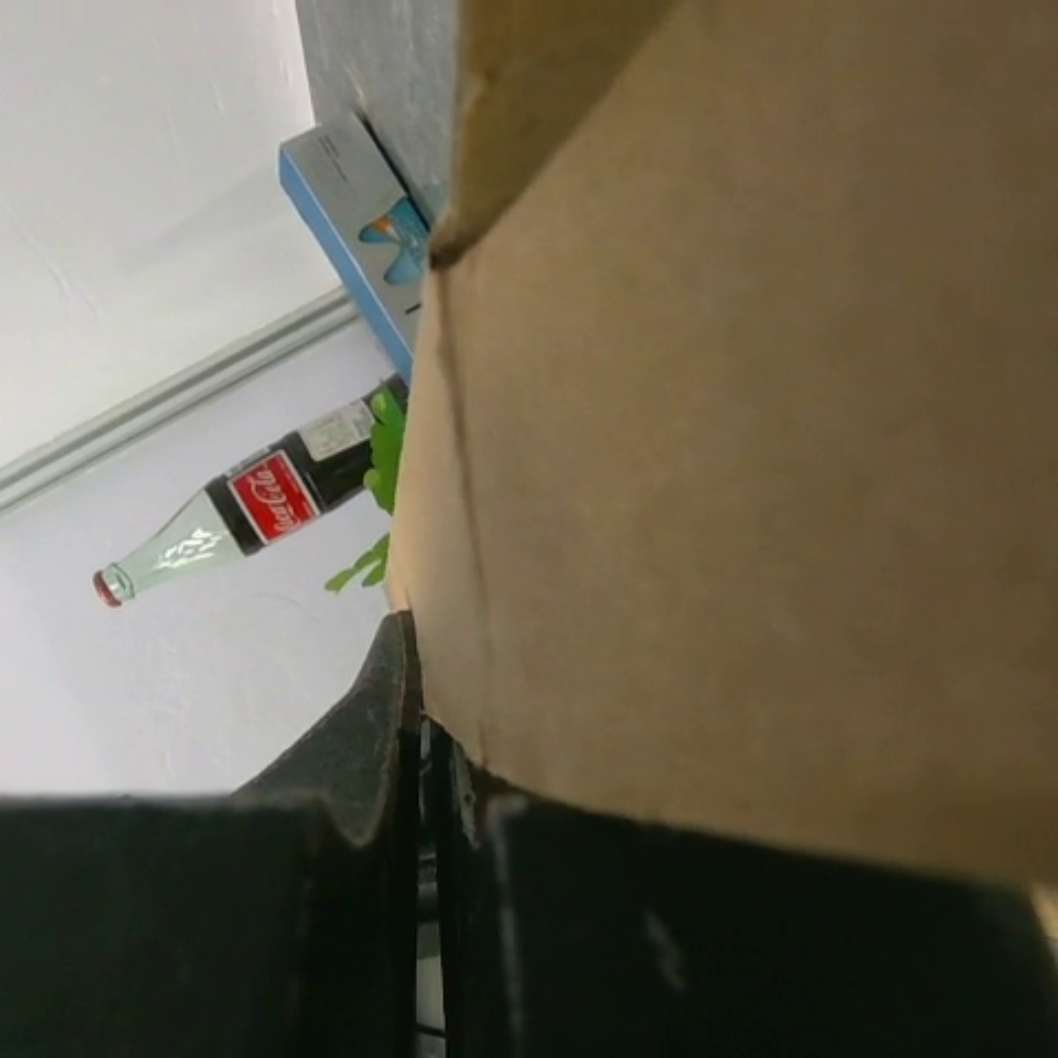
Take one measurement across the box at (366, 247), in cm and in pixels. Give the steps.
Physical size ≈ 5.3 cm
Endpoints: (335, 267), (419, 215)
Size in the image = √((419 - 335)² + (267 - 215)²) = 99 px
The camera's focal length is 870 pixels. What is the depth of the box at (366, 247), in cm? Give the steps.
Depth = focal length × physical size / size in the image = 870 × 5.3 / 99 = 46.6 cm
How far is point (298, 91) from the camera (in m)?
0.564
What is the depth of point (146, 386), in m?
0.804
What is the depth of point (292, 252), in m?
0.740
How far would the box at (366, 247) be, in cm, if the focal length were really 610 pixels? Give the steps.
Depth = focal length × physical size / size in the image = 610 × 5.3 / 99 = 32.7 cm
